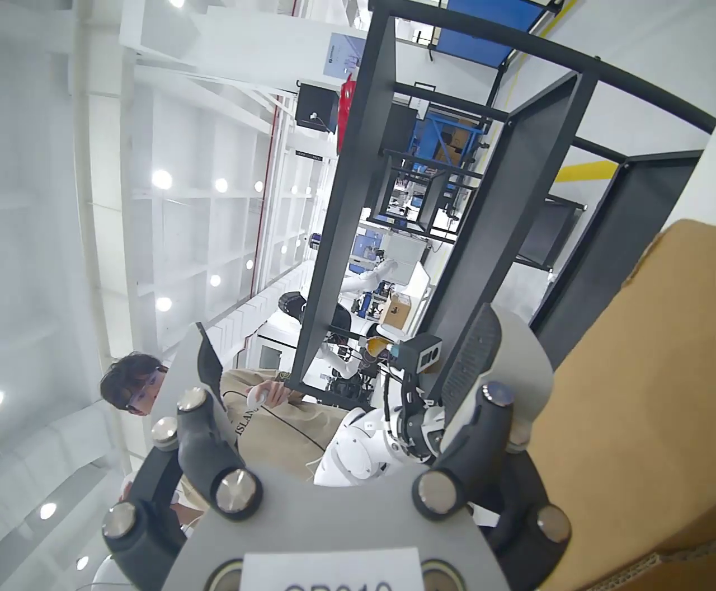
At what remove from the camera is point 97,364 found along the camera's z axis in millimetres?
3967

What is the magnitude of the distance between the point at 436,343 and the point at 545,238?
128.6 cm

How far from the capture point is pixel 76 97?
9.188 feet

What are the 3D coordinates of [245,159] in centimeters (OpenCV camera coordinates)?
(-182.6, -242.1, 473.9)

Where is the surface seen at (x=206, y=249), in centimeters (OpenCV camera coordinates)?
(-245.6, -78.2, 466.6)

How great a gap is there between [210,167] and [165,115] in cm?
90.7

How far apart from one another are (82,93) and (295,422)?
177.47 inches

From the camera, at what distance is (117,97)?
2.850 metres

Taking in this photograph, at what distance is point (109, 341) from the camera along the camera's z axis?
384.8cm

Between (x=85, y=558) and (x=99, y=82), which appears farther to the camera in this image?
(x=85, y=558)

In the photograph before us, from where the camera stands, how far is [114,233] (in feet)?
10.927

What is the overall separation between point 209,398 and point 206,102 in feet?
16.581

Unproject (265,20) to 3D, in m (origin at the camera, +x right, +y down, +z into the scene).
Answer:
(-0.970, -3.302, 2.968)

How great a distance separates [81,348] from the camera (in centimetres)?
367.2

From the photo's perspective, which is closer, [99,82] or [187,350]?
[187,350]

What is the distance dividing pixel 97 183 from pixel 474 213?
4.380 metres

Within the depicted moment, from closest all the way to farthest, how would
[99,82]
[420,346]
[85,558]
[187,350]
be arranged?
[187,350], [420,346], [99,82], [85,558]

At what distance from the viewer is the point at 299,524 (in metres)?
0.053

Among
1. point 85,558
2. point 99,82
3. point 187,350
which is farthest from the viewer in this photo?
point 85,558

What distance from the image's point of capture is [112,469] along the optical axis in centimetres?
441.5

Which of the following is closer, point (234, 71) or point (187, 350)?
point (187, 350)

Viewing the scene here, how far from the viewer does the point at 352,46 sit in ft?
9.859

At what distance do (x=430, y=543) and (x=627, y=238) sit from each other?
846 millimetres
